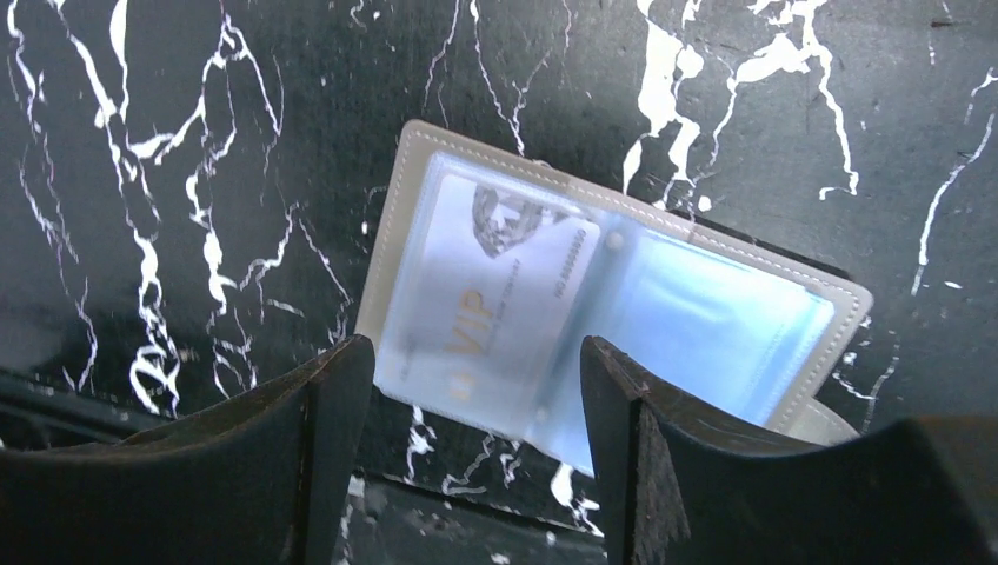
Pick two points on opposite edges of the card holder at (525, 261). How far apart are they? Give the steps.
Real size ≈ 17.8 cm
Edges: (375, 251), (841, 419)
Size in the image = √((841 − 375)² + (419 − 251)²) = 495 px
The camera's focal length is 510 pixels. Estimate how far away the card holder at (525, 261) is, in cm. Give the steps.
Depth = focal length × real size ÷ size in the image = 510 × 17.8 ÷ 495 = 18.3 cm
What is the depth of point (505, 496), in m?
0.220
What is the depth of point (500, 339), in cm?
18.4
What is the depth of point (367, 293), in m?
0.198
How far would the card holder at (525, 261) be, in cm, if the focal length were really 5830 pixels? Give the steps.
Depth = focal length × real size ÷ size in the image = 5830 × 17.8 ÷ 495 = 209.6 cm
